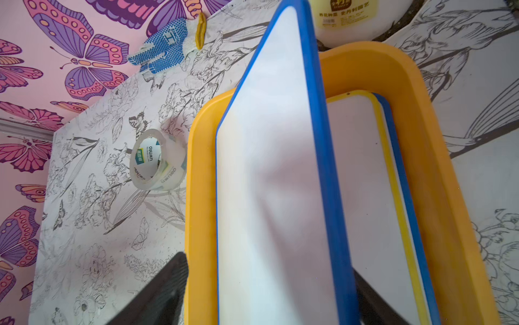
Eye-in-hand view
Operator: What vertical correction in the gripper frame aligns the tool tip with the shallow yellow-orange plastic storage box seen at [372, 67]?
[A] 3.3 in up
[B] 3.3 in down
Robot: [A]
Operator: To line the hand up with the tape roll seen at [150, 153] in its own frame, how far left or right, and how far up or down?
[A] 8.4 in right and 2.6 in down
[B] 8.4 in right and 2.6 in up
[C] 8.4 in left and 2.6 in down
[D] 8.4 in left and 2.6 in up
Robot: [C]
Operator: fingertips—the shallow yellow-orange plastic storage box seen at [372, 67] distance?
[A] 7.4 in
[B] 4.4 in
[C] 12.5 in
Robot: [A]
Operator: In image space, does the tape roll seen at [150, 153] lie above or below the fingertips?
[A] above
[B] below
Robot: [A]
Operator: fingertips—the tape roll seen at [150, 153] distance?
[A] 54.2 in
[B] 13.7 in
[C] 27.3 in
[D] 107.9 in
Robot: [B]
